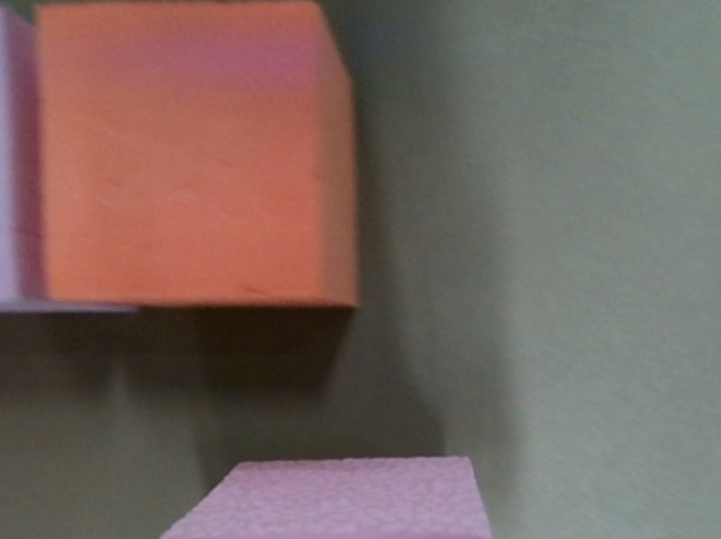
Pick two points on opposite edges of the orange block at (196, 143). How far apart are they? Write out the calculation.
Actual span ≈ 6.1 cm
Edges: (196, 0), (196, 303)
Apparent span = 303 - 0 = 303 px
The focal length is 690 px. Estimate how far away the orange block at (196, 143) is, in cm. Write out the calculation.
Distance = focal length * actual span / apparent span = 690 * 6.1 / 303 = 13.9 cm
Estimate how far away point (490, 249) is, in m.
0.194
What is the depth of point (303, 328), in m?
0.200
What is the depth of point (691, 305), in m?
0.190
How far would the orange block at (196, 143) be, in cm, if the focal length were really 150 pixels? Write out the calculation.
Distance = focal length * actual span / apparent span = 150 * 6.1 / 303 = 3.0 cm
